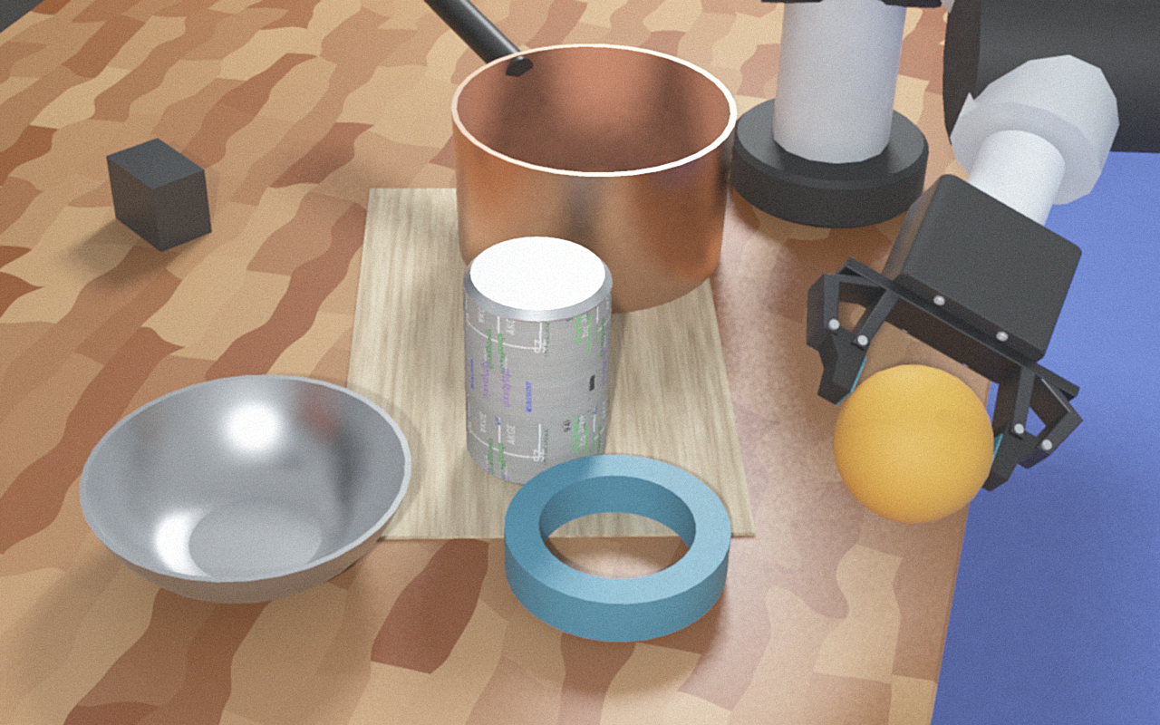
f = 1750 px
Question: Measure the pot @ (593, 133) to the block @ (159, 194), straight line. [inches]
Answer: Approx. 11.0 inches.

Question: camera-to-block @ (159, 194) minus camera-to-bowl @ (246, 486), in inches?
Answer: Approx. 6.8 inches.

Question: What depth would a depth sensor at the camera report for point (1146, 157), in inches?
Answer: Approx. 115.4 inches.

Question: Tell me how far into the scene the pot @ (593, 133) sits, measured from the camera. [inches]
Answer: Approx. 45.1 inches.

